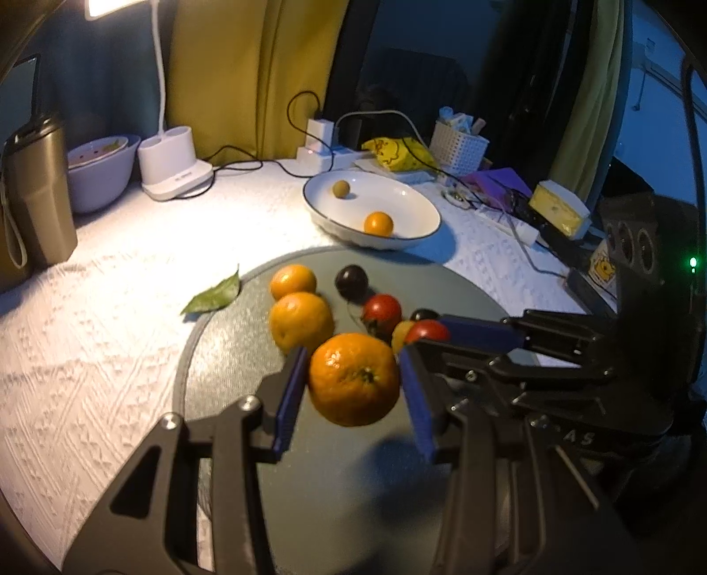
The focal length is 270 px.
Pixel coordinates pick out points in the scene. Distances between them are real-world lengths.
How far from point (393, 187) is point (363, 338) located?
324 millimetres

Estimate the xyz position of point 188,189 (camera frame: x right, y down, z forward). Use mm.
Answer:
(-232, -136, 318)

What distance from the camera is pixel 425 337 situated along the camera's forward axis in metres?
0.150

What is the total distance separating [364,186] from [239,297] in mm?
261

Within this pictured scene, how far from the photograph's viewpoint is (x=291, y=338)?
158 millimetres

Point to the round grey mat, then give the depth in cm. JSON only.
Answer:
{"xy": [230, 363], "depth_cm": 16.6}

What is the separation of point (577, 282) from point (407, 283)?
0.327 meters

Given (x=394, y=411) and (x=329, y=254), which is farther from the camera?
(x=329, y=254)

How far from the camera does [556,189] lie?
396 mm

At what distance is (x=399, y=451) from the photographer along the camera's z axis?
5.77 inches

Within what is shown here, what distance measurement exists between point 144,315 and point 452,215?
432mm

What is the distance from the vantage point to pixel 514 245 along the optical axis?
38.7cm

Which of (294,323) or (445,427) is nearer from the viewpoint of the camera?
(445,427)

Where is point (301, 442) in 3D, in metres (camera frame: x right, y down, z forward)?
(-0.030, 0.094, 0.141)

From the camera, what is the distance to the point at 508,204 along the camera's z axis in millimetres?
442

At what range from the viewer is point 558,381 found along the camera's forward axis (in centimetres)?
8.4

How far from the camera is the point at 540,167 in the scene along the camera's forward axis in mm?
795

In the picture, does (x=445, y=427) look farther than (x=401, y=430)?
No
